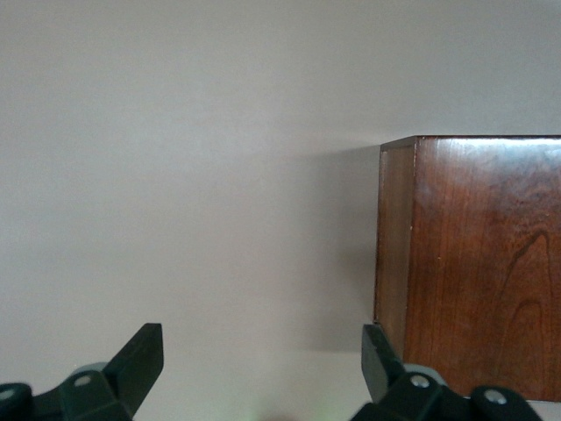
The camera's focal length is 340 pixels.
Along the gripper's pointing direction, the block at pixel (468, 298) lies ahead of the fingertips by 26.0 cm.
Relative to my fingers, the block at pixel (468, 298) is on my right.
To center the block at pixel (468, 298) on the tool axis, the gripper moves 24.5 cm right and 6.8 cm down.
